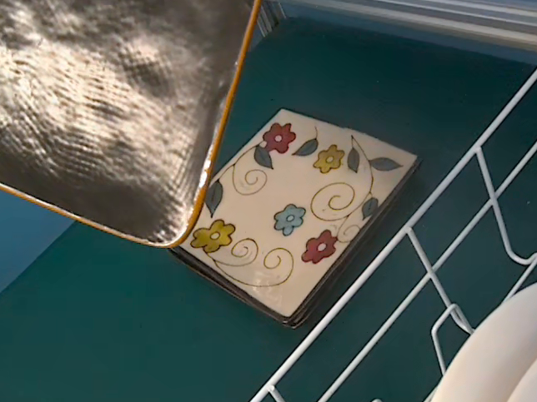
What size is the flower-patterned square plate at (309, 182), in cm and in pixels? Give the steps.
Real span: about 21.2 cm
Opposite edges: (231, 291), (347, 129)
Span in pixels = sqrt((347 - 231)^2 + (291 - 129)^2) = 199 px
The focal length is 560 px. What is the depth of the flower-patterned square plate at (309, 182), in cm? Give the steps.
Distance = focal length * real span / span in pixels = 560 * 21.2 / 199 = 59.7 cm
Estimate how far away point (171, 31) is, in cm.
24.6
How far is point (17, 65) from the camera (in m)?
0.27
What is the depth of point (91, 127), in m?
0.26
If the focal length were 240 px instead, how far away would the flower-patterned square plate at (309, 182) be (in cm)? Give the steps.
Distance = focal length * real span / span in pixels = 240 * 21.2 / 199 = 25.6 cm
